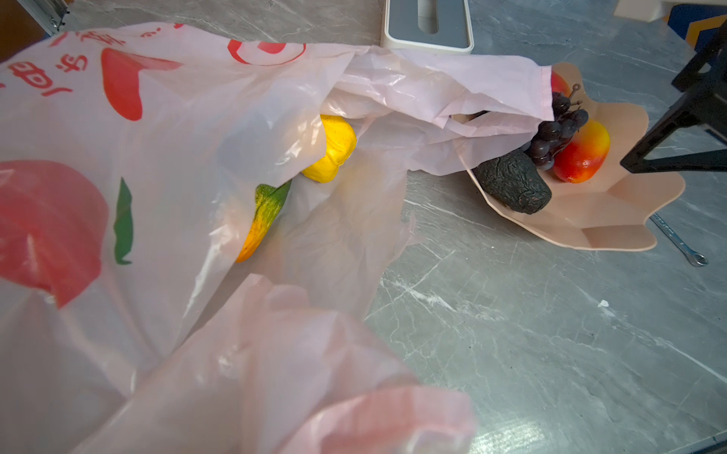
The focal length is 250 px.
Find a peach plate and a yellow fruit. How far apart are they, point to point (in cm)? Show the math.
Peach plate: at (594, 216), depth ~ 29.9 cm
Yellow fruit: at (322, 172), depth ~ 25.9 cm
Offset in the image plane ~ 31.8 cm
Depth offset = 29.9 - 25.9 = 4.0 cm
Total distance = sqrt(offset in the image plane**2 + depth offset**2) = sqrt(31.8**2 + 4.0**2) = 32.1 cm
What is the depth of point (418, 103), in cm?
20.8
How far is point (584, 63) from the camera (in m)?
0.45
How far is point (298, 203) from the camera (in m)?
0.29
